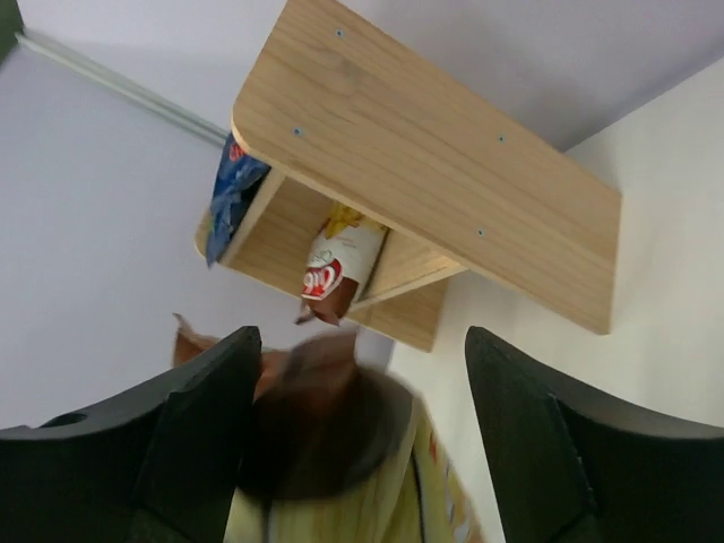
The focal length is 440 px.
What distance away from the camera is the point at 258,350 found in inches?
5.74

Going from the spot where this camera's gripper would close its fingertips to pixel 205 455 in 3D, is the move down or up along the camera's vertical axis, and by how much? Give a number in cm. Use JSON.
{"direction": "down", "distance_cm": 2.1}

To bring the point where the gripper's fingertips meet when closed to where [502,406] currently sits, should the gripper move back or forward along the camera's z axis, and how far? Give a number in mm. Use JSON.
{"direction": "back", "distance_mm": 39}

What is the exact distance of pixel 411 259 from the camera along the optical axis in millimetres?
582

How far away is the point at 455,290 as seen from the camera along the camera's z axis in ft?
2.871

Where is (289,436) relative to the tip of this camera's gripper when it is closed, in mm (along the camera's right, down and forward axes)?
(-21, 27, -20)

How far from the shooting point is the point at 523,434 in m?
0.096

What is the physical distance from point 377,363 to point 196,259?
459 millimetres

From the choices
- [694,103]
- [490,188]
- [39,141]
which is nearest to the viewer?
[490,188]

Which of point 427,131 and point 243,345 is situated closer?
point 243,345

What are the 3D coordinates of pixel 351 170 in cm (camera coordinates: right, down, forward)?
(-1.4, -9.9, 41.4)

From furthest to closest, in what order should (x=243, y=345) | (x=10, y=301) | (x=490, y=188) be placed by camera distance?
1. (x=10, y=301)
2. (x=490, y=188)
3. (x=243, y=345)

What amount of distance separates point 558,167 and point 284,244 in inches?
17.81

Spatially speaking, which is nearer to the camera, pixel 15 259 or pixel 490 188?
pixel 490 188

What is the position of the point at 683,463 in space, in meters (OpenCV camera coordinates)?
(0.035, 0.021, 0.048)

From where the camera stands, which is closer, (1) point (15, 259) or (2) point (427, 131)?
(2) point (427, 131)

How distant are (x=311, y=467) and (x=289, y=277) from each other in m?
0.656

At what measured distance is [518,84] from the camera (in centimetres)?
66.1

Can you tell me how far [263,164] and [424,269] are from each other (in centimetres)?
23.1

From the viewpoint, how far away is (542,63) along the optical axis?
620mm

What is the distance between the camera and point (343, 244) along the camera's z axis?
66.0 centimetres

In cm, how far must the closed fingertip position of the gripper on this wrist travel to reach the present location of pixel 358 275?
50.0

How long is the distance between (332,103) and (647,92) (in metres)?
0.481

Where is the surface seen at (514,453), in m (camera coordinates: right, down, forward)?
(0.034, 0.041, 0.102)

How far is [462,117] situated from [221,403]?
17.98 inches

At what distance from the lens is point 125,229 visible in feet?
2.829

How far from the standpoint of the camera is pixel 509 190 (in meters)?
0.498
